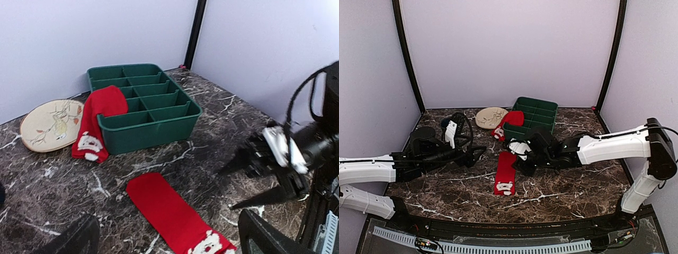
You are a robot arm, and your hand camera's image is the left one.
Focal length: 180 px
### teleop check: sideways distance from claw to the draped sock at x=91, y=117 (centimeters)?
16.1 cm to the left

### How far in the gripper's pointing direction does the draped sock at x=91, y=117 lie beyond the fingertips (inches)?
11.2 in

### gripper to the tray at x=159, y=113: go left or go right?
Left

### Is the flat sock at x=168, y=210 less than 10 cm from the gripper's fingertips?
No

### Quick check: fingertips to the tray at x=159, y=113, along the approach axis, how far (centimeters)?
34.4 cm

